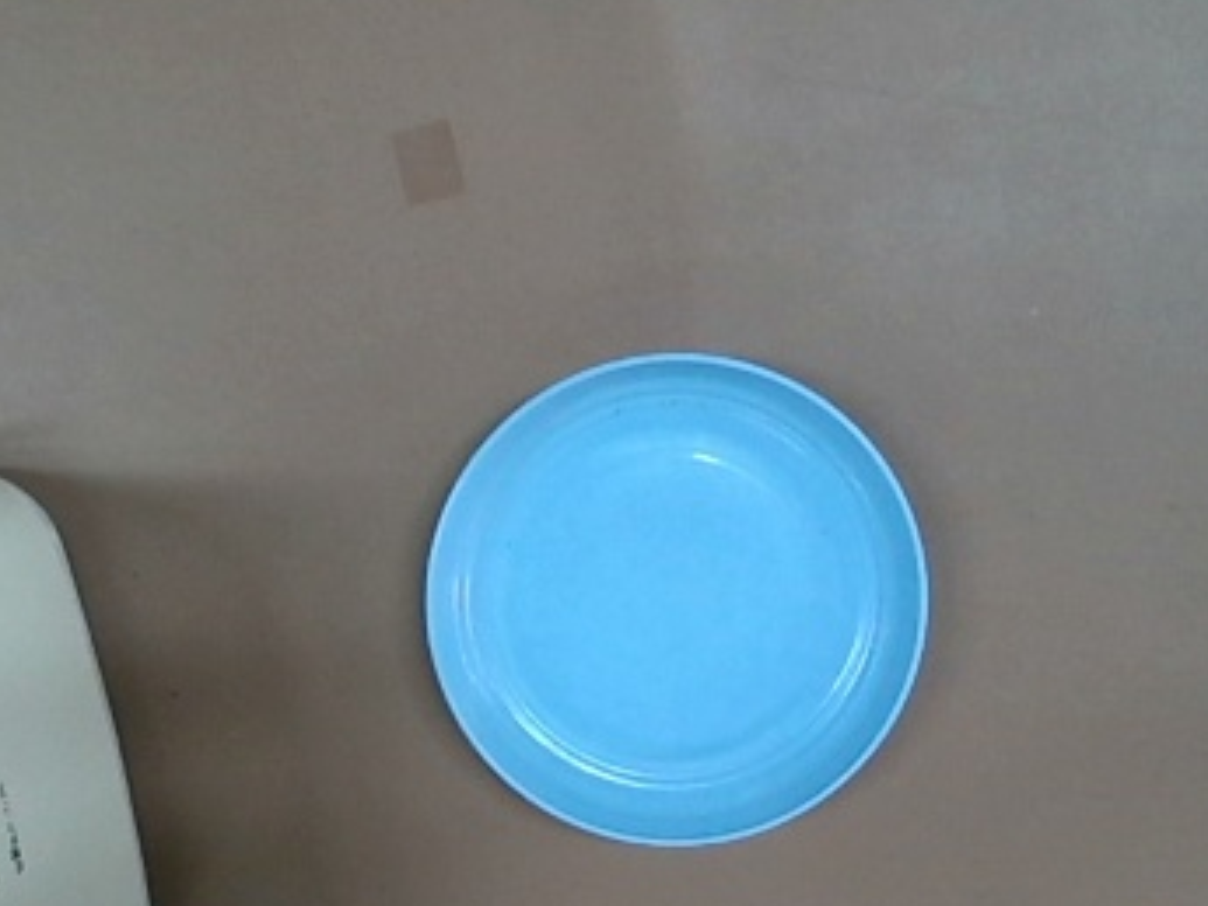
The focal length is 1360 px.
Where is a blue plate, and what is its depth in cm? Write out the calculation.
Pixel: (677, 582)
Endpoints: (428, 599), (926, 599)
Span in pixels = 926 − 428 = 498 px
Physical span ≈ 19.9 cm
Distance from the camera = focal length × physical span / span in pixels = 1360 × 19.9 / 498 = 54.3 cm
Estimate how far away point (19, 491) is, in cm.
54.6
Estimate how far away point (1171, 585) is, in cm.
55.4
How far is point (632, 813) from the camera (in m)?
0.56
